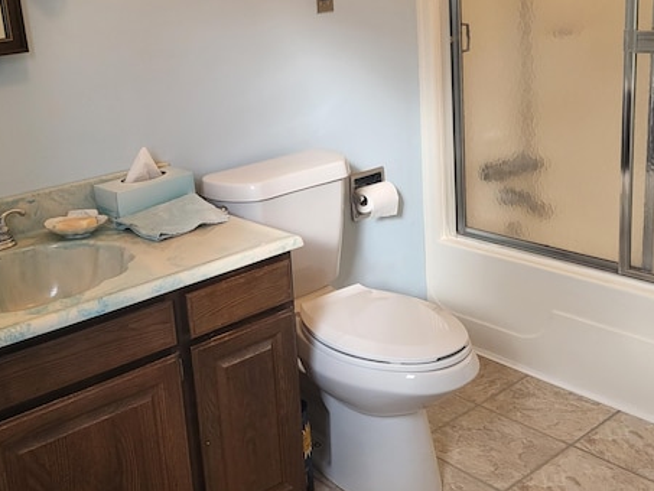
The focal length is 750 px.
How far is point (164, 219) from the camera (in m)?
1.784
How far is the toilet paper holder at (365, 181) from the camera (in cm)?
243.0
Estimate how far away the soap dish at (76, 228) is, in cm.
175.2
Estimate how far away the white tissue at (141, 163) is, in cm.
191.6
